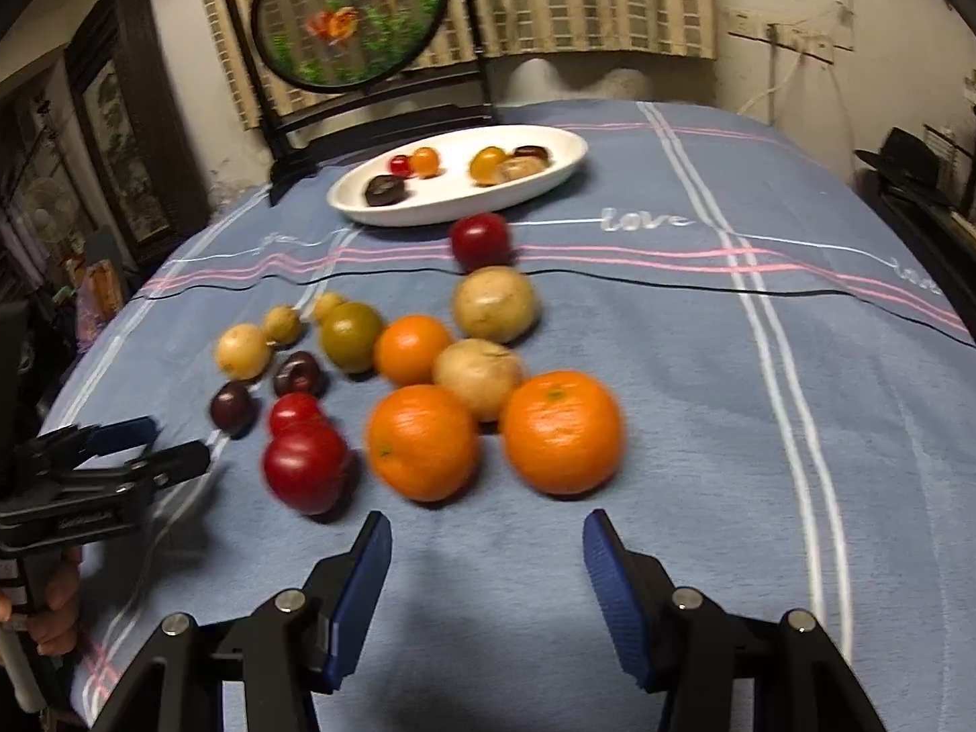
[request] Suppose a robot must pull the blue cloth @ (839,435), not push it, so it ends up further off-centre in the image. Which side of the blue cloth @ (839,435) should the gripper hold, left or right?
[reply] Right.
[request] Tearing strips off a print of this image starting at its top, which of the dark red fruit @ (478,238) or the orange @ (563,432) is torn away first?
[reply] The dark red fruit.
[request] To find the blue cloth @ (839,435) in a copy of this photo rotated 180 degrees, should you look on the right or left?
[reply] Left.
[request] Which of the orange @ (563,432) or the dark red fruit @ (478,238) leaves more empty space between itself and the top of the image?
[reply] The orange.
